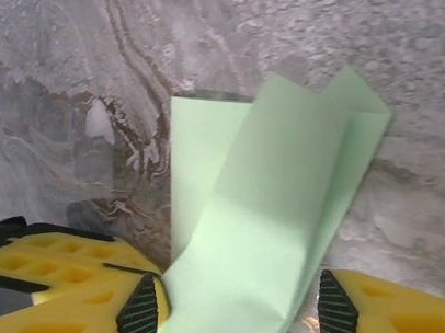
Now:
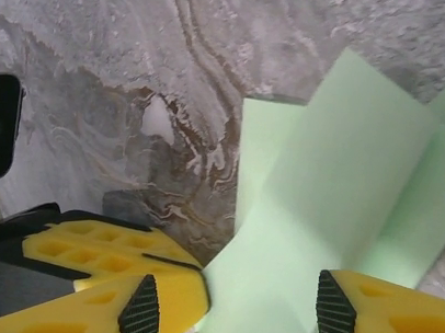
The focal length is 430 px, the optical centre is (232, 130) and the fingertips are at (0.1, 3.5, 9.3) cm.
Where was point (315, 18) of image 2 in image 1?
[223, 16]
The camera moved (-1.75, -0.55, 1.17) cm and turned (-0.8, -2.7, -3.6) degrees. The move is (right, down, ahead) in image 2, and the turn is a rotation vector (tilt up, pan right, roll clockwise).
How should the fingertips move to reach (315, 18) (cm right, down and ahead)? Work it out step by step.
In image 1: (223, 16)
Lens distortion: small
Without the rotation = (223, 16) rotated by (0.8, 2.7, 3.6) degrees = (251, 10)
Shift in x = 251 - 315 = -64 px
Pixels from centre = 251 - 232 = 19 px
Depth = (focal length * move right - pixels from centre * move ahead) / shift = (430 * (-1.75) - 19 * 1.17) / (-64) = (-752.5 - 22.23) / (-64) = -774.73 / (-64) = 12.1 cm
Right of the camera = (x - centre x) * depth / focal length = (315 - 232) * 12.1 / 430 = 2.3 cm
Down from the camera = (y - centre y) * depth / focal length = (18 - 130) * 12.1 / 430 = -3.2 cm
From the fingertips = (right, down, depth) - fingertips = (2.3, -3.2, 12.1) - (0.1, 3.5, 9.3) = (2.2, -6.7, 2.8) cm
Between the fingers? no
